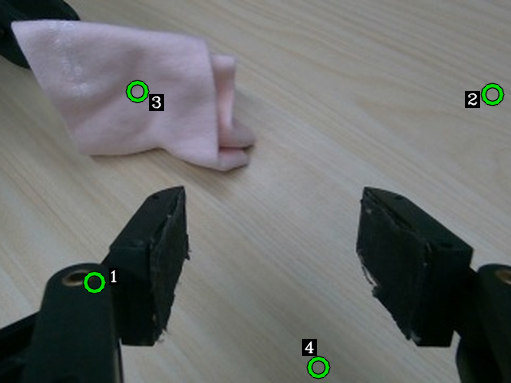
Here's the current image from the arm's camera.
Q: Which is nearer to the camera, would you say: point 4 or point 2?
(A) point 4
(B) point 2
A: A
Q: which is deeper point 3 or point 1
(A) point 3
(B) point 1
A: A
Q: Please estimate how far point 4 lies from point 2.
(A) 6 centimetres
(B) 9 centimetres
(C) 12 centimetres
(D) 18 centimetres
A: D
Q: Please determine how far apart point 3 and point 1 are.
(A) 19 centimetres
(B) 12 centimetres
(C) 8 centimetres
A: B
